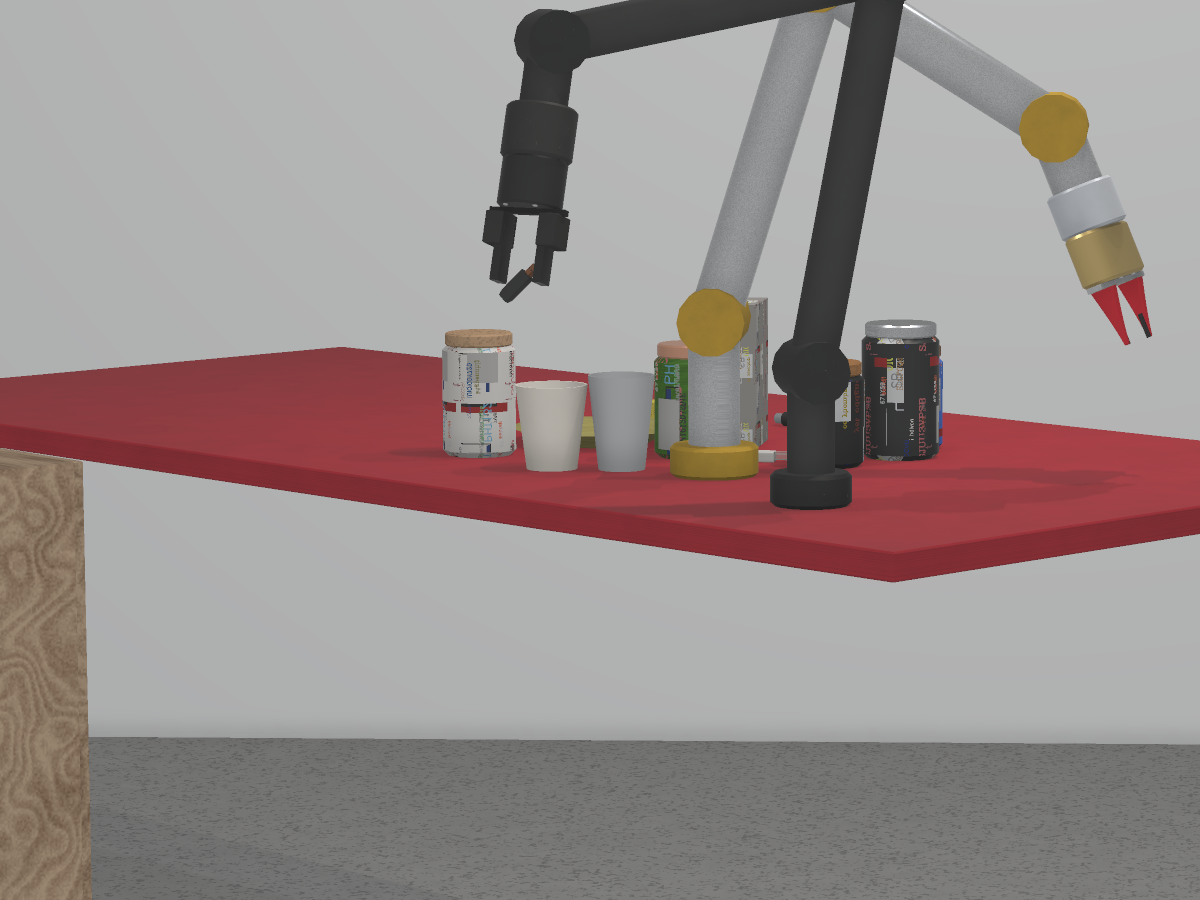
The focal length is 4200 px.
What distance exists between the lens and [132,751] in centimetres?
725.1

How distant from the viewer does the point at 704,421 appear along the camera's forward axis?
458.0 cm

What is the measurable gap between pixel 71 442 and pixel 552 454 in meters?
0.692

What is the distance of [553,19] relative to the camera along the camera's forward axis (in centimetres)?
426.8

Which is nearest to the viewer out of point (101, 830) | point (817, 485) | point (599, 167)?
point (817, 485)

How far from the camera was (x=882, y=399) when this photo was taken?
4.719 metres

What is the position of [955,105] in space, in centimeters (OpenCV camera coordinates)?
(60.5, -58.7, 715.0)

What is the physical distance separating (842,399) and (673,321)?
259.2 centimetres

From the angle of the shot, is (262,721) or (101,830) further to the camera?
(262,721)

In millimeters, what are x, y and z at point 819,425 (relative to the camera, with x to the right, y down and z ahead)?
(227, -25, 4340)

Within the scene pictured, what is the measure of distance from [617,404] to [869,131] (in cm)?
49.1

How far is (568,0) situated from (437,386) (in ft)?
5.878

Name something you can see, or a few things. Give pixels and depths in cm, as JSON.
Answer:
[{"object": "plug", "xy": [517, 284], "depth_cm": 427.0}]

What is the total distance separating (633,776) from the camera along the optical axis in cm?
701.3

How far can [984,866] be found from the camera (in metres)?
6.328

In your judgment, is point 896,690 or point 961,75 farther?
point 896,690

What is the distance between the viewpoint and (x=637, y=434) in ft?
15.228

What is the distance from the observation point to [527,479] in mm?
4588
